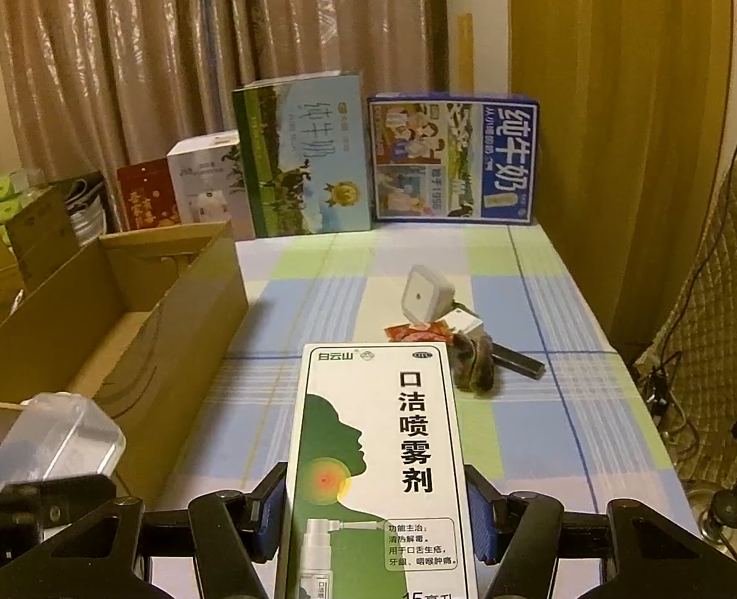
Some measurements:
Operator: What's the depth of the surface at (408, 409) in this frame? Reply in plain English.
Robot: Approximately 5.4 inches.
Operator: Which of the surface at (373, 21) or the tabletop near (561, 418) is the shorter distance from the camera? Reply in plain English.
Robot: The tabletop near (561, 418) is nearer the lens.
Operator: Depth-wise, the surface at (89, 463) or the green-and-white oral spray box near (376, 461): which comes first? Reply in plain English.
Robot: That would be the green-and-white oral spray box near (376, 461).
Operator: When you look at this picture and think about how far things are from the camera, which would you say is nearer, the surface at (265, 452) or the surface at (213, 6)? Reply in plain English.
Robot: It looks like the surface at (265, 452) is nearer.
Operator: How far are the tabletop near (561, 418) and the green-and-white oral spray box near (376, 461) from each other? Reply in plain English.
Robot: About 13.8 inches apart.
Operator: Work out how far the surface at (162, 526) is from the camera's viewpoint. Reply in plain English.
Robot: Looks like 3.1 inches.
